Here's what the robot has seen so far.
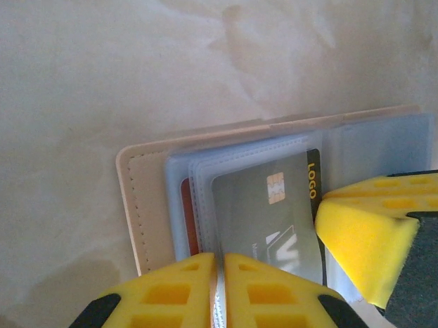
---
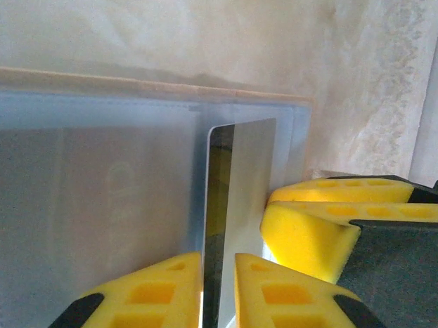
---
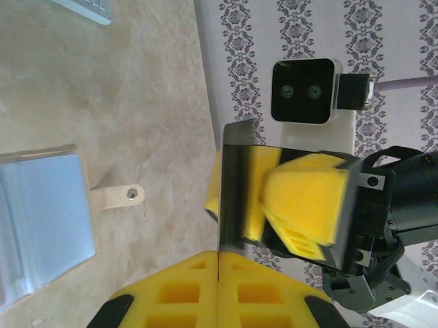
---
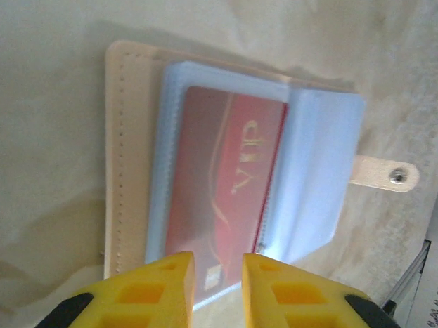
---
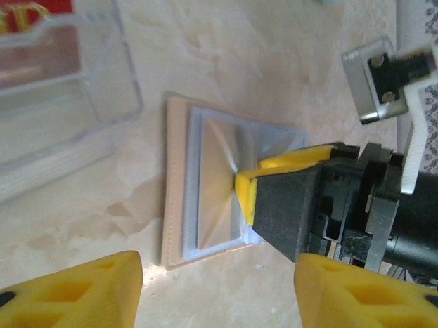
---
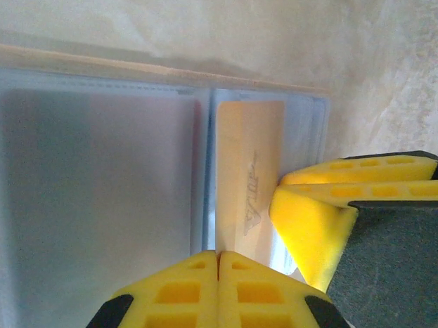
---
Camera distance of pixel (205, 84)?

96 mm

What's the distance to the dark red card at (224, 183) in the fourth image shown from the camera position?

106 mm

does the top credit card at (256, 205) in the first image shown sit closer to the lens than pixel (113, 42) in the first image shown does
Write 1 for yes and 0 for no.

0

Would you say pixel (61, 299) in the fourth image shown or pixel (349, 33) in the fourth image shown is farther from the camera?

pixel (349, 33) in the fourth image shown

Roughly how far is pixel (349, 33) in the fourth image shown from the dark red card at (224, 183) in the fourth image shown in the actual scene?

122 mm

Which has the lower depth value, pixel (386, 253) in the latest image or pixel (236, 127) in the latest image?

pixel (386, 253) in the latest image

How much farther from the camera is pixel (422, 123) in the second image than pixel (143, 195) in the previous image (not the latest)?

330 mm

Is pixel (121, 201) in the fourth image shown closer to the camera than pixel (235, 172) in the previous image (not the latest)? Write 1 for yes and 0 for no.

1

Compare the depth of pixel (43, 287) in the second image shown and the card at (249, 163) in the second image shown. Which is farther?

the card at (249, 163) in the second image shown

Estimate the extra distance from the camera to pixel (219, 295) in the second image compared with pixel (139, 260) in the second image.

37 mm

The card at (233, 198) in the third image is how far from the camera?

122 mm

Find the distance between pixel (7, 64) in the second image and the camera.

56 mm

